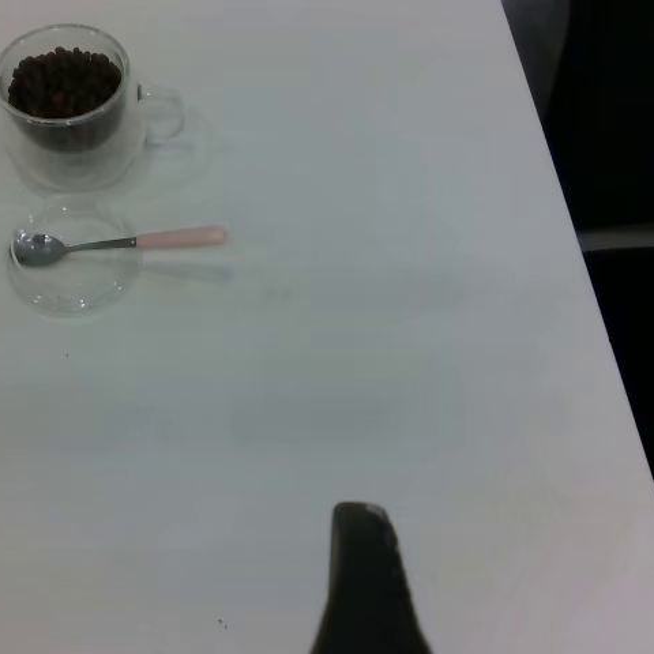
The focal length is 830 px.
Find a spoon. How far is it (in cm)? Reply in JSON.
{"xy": [34, 251], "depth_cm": 55.2}
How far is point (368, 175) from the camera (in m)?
0.58
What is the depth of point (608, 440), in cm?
48.8
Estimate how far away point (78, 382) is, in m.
0.51
